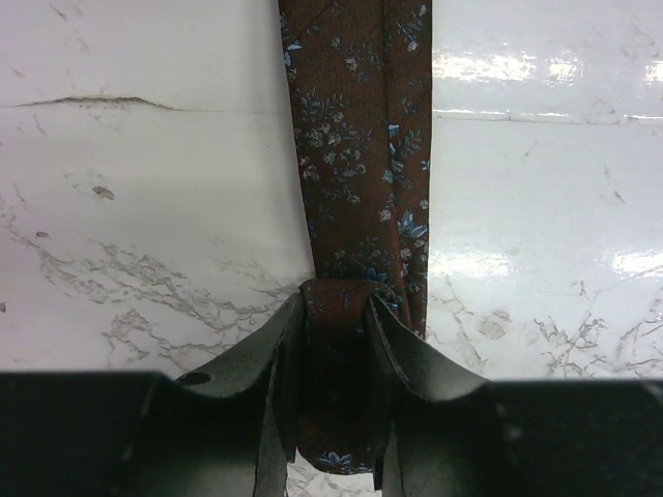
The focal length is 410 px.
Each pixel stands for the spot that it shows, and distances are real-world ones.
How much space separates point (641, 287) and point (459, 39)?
0.122 meters

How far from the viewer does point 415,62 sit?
13.3 centimetres

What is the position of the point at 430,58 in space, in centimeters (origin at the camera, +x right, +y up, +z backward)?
(3.1, 6.3, -13.4)

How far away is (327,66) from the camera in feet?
0.421

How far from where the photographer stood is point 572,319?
0.165 meters

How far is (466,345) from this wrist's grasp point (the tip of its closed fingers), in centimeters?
6.0

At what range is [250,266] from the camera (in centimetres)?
15.2

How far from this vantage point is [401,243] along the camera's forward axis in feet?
0.485

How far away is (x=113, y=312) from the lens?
15.3cm

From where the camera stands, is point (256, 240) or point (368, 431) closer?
point (368, 431)

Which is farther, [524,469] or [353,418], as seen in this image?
[353,418]

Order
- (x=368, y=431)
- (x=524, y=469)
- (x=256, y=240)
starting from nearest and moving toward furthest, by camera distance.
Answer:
1. (x=524, y=469)
2. (x=368, y=431)
3. (x=256, y=240)

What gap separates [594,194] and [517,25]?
0.068 m

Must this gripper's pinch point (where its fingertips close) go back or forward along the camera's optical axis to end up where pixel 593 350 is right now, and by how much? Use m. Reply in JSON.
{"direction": "forward", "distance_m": 0.020}

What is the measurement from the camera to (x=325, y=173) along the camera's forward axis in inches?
5.38

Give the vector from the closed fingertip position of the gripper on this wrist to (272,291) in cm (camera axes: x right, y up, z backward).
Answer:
(-2.3, 0.3, -0.5)

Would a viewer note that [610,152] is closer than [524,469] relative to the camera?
No

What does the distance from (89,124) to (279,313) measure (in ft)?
0.304

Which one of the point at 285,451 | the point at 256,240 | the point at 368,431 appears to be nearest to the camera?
the point at 285,451

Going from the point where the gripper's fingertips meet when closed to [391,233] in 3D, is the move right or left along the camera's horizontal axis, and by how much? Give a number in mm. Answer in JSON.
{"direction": "right", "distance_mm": 20}

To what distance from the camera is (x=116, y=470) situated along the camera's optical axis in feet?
0.099

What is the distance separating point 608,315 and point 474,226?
2.78 inches

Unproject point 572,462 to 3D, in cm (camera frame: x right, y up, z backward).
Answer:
(1.8, -1.6, -3.0)

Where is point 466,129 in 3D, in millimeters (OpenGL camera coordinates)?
(46, 43, -145)

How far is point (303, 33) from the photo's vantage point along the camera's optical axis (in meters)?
0.126

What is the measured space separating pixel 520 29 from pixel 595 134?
0.047 meters

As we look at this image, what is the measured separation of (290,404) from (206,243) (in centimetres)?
7.3
